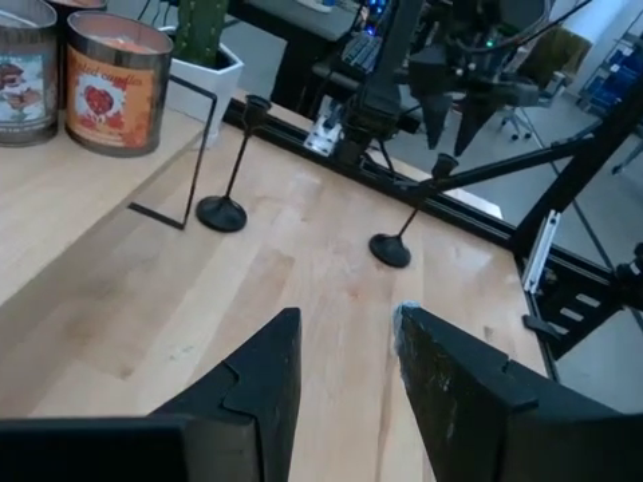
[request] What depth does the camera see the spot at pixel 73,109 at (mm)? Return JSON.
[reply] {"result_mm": 329}
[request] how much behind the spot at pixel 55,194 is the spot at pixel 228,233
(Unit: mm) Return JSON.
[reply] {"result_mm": 268}
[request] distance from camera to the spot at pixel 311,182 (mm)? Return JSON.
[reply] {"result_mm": 748}
